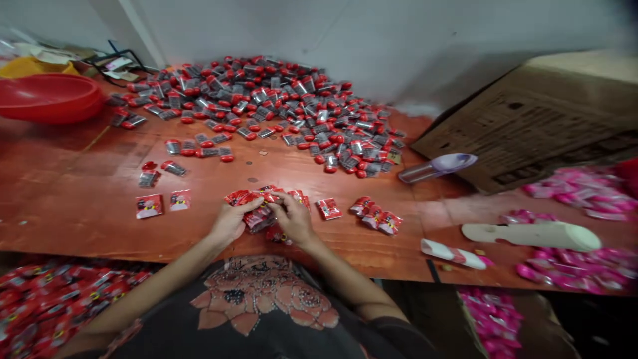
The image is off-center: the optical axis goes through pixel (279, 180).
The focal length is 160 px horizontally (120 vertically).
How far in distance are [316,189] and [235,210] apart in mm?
273

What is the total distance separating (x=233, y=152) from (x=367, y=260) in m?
0.55

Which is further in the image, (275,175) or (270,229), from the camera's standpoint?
(275,175)

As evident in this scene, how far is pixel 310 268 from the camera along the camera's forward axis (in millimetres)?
346

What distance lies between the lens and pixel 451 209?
0.54 metres

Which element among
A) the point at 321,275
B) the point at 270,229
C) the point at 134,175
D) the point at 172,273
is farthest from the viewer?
the point at 134,175

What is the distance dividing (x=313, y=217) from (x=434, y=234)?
1.275 ft

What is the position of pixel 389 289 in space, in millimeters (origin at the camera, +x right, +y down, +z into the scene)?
(498, 653, 706)

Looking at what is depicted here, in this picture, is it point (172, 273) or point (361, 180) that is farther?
point (361, 180)

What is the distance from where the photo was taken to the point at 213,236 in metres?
0.27

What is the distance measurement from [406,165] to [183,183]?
0.76 m

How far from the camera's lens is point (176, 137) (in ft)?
1.66

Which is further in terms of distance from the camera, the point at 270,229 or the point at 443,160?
the point at 443,160

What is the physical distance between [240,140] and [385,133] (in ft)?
1.81

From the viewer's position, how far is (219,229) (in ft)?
0.88

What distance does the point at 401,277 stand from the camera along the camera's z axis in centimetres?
39.4

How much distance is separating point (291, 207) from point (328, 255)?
135 mm

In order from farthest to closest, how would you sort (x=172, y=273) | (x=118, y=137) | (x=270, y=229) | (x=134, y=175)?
(x=118, y=137)
(x=134, y=175)
(x=270, y=229)
(x=172, y=273)

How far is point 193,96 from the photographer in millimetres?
565

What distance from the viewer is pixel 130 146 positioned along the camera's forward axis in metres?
0.48

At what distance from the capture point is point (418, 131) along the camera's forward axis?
0.76m

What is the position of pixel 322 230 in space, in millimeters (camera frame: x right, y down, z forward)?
(118, 182, 423)

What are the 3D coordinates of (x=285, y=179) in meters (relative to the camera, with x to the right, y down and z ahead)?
(0.018, 0.001, 0.478)
